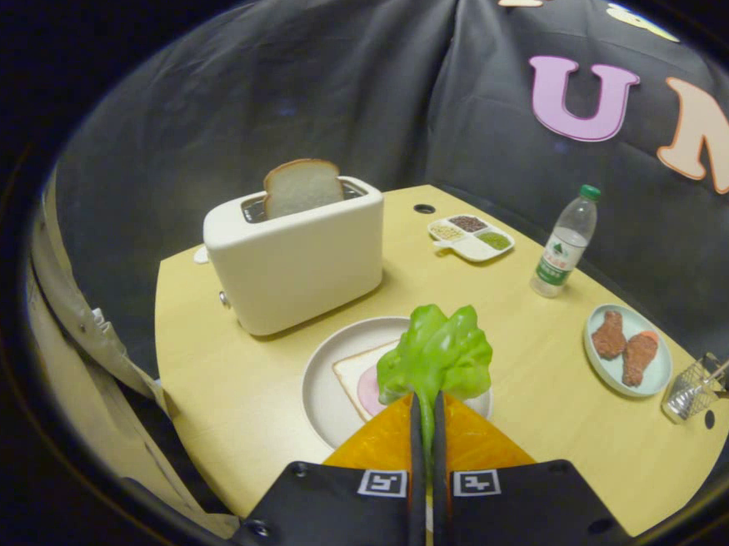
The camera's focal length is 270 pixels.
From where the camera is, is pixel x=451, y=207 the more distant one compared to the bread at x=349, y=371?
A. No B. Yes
B
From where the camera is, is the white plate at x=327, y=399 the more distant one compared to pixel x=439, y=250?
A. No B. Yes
A
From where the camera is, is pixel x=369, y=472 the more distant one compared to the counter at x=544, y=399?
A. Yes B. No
B
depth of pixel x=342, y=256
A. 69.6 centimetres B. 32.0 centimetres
B
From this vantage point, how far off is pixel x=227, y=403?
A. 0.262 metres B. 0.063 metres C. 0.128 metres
A
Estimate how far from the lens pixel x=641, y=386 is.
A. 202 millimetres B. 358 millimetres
A
